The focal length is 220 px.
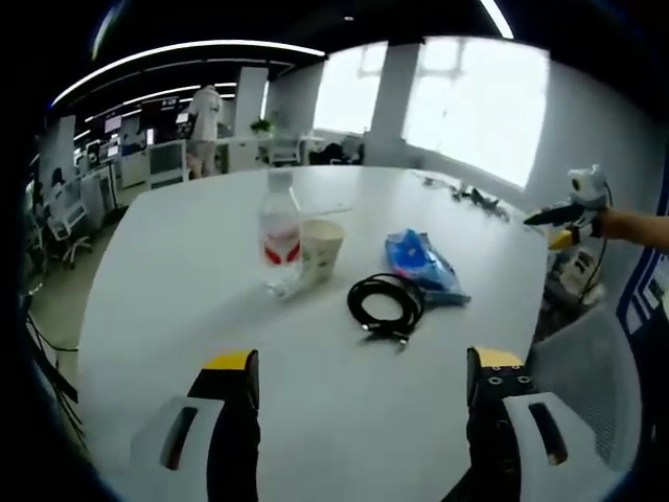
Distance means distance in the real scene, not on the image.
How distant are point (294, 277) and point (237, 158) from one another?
3.050 metres

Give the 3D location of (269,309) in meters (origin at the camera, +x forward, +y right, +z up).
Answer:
(0.286, -0.120, -0.071)

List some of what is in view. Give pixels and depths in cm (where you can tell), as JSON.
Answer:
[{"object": "grey chair", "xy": [595, 366]}, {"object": "blue plastic packet", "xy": [420, 266], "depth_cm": 36.5}, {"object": "paper cup", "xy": [322, 247], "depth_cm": 31.3}, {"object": "person", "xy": [204, 126], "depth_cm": 162.3}, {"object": "coiled black cable", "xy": [385, 304]}, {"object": "clear water bottle", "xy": [278, 232]}]

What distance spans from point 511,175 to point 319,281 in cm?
236.0

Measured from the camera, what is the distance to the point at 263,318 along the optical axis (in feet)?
0.887

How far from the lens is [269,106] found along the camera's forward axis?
4.571 m

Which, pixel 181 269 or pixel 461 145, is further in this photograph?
pixel 461 145

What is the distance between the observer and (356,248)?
46.0cm

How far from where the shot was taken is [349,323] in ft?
0.957

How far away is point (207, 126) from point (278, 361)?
2.583 meters

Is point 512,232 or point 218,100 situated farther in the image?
point 218,100

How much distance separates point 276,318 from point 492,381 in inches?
10.43

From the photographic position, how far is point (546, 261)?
62.0cm

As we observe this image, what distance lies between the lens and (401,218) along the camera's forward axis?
2.139ft

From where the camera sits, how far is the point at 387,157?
1591mm

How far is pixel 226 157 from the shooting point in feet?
8.009

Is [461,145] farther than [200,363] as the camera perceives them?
Yes

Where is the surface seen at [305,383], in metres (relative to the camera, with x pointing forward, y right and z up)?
(0.208, -0.054, -0.135)
